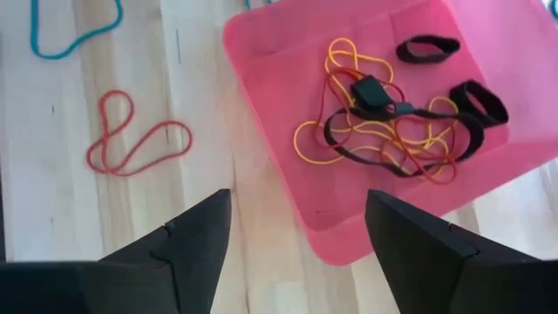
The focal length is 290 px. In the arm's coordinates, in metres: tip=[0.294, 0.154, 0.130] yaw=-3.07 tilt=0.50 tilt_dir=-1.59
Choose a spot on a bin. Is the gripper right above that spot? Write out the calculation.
Bin: at (288, 187)
Where the gripper would land: (281, 199)
Offset right in the image: about 0.006 m
Offset up in the image: about 0.011 m
Image right, in the arm's axes = (cos(yaw), sin(yaw)) = (cos(-3.07), sin(-3.07)) = (-0.997, -0.072)
Image up, in the arm's axes = (-sin(yaw), cos(yaw)) = (0.072, -0.997)
Move = offset right * image right + offset up * image up = 0.006 * (-0.997, -0.072) + 0.011 * (0.072, -0.997) = (-0.005, -0.011) m
New position = tip + move = (0.294, 0.154) + (-0.005, -0.011) = (0.289, 0.143) m
Distance to move = sqrt((-0.005)^2 + (-0.011)^2) = 0.012 m
Lined up (within 0.02 m)? 0.012 < 0.02, so yes
